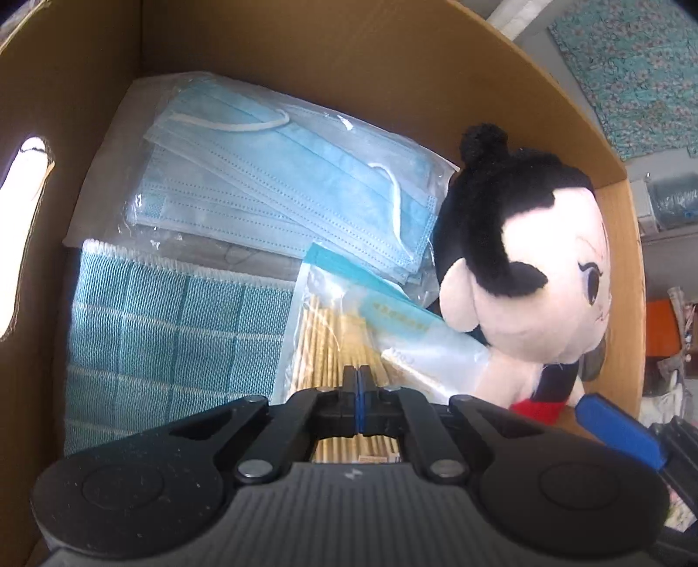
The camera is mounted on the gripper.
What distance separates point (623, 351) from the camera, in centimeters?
21.9
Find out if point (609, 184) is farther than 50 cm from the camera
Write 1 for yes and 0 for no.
0
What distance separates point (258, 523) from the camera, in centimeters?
4.4
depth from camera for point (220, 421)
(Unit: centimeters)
7.8
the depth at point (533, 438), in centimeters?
6.3
